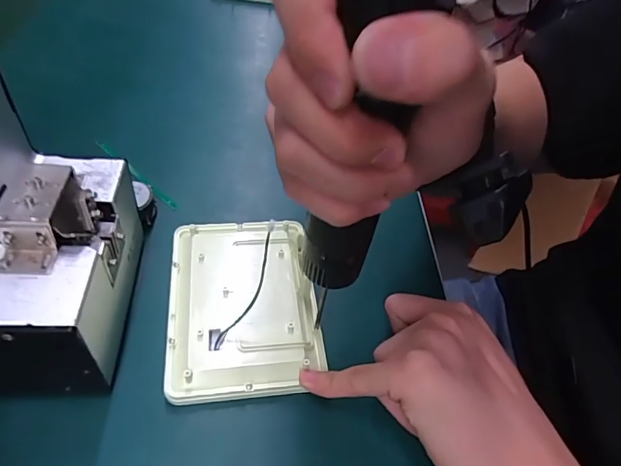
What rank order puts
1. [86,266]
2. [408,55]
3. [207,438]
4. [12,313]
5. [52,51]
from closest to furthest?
[408,55]
[12,313]
[86,266]
[207,438]
[52,51]

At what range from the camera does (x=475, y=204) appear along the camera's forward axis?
0.822 ft

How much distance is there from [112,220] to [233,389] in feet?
0.409

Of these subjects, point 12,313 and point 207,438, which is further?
point 207,438

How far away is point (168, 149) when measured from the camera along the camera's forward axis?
0.419 m

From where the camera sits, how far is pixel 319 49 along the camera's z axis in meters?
0.138

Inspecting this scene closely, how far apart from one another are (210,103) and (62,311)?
1.028 ft

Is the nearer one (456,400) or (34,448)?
(456,400)

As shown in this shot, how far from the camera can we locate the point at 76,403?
26.2 cm

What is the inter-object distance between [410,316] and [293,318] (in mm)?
76

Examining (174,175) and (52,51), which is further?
(52,51)

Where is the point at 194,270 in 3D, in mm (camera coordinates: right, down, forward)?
(-82, 26, 317)

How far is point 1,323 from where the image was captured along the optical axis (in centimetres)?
20.9

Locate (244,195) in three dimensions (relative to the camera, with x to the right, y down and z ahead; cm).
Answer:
(-5.8, -3.3, 39.7)

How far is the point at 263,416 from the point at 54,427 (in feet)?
0.382

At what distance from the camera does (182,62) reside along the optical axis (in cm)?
49.1

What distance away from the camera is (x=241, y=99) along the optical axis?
0.487 meters

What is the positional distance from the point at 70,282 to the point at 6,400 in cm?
9.3

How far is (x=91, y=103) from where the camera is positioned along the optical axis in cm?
44.5

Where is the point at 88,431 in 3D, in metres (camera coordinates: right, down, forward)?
(-0.126, 0.112, 0.254)

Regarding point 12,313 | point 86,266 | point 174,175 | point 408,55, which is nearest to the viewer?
point 408,55

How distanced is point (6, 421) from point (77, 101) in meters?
0.309

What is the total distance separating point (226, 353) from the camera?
0.278m
